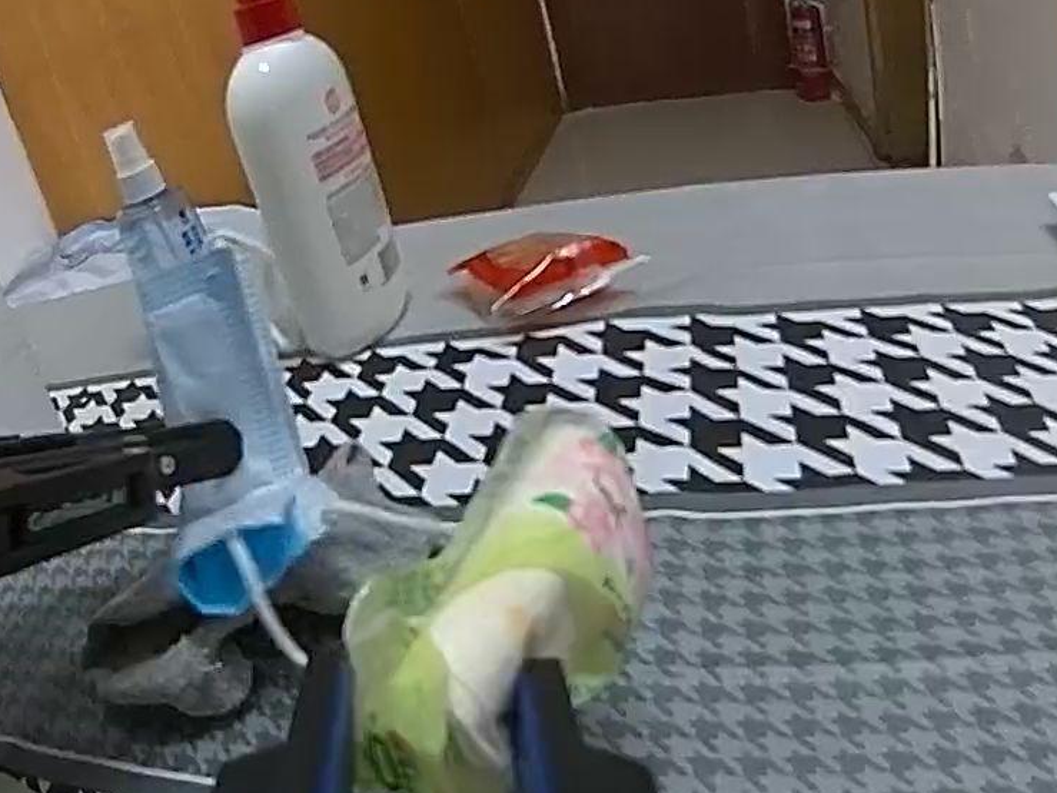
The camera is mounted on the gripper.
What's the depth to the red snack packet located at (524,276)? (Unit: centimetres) 36.6
